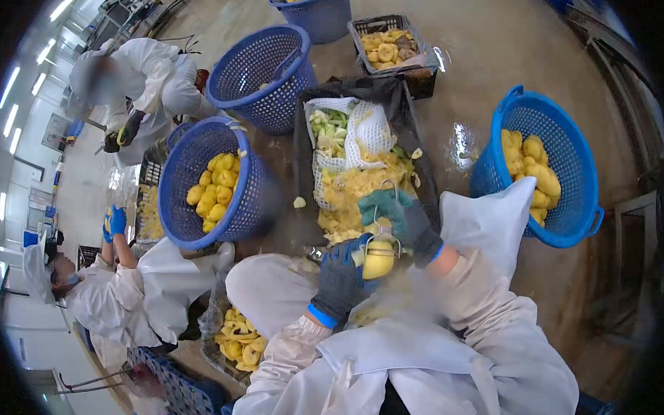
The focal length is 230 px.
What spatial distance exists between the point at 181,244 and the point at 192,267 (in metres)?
0.107

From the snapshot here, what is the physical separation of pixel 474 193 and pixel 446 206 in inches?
11.99

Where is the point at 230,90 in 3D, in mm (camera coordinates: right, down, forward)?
(-454, -524, 841)

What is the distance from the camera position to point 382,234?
345 millimetres

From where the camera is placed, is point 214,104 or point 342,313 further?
point 214,104

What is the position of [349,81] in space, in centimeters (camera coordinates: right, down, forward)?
(5.3, -38.3, 60.7)

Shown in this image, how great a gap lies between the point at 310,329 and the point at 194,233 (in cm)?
63.1

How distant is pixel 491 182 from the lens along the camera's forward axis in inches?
20.44

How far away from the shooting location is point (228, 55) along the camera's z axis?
29.16 inches

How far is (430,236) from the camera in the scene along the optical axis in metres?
0.313

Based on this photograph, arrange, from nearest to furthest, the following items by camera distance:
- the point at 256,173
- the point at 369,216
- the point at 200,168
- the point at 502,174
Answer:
the point at 369,216 < the point at 502,174 < the point at 256,173 < the point at 200,168

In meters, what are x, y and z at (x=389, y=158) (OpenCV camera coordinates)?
(0.171, -0.146, 0.652)

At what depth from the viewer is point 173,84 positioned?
24.09 inches

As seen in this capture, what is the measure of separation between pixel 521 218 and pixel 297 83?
77.1cm

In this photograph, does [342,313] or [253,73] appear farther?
[253,73]

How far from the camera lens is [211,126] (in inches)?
29.87

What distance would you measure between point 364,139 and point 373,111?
97mm

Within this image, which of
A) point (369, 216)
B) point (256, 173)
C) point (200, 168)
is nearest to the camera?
point (369, 216)

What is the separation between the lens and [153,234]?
2.461ft

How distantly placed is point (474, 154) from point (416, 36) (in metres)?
0.550

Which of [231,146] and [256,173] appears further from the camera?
[231,146]

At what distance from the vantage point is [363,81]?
585 millimetres

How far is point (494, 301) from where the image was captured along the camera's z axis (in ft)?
0.824
